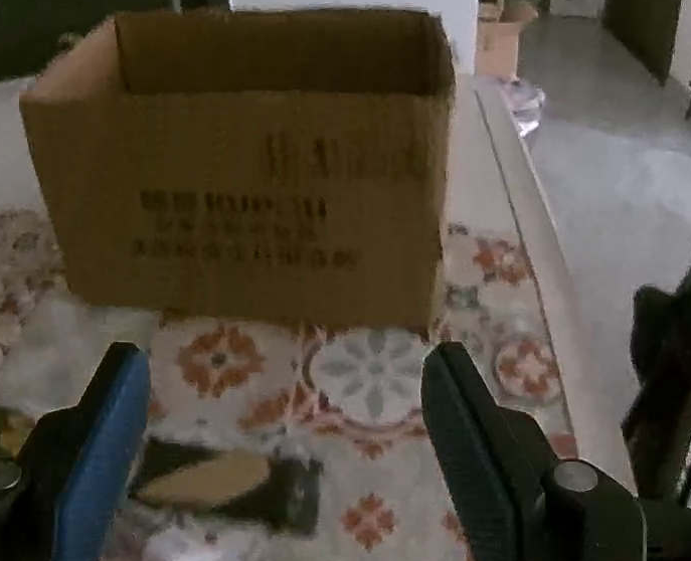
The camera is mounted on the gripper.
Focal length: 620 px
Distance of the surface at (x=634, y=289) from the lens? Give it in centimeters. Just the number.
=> 148.0
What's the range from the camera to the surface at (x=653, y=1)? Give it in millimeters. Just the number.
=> 2462
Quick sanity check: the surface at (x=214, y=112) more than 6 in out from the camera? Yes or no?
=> yes
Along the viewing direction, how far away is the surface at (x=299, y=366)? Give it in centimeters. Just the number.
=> 35.3
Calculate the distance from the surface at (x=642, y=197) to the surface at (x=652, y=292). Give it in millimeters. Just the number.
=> 1504
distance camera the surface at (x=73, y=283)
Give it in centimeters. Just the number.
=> 37.3
